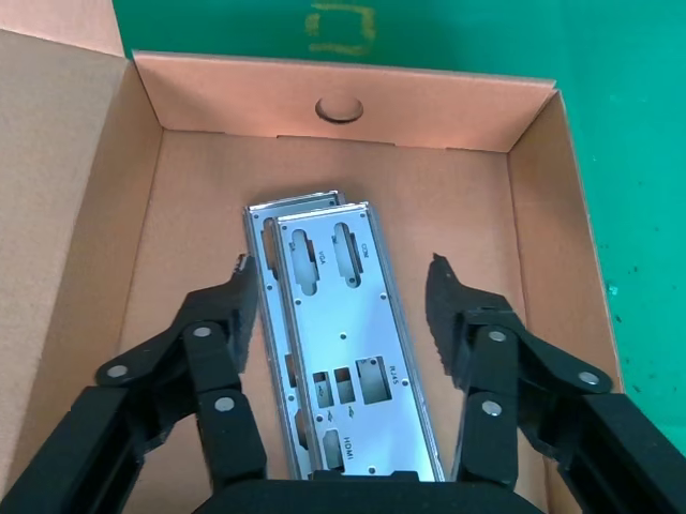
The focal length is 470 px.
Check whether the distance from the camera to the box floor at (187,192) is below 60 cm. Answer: Yes
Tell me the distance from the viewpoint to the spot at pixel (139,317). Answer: 23.7 cm
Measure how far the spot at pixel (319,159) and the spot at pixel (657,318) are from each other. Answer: 20.7 cm
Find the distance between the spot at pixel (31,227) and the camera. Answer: 18.9 cm
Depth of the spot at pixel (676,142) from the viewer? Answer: 29.3 cm
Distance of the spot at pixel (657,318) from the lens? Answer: 25.8 cm
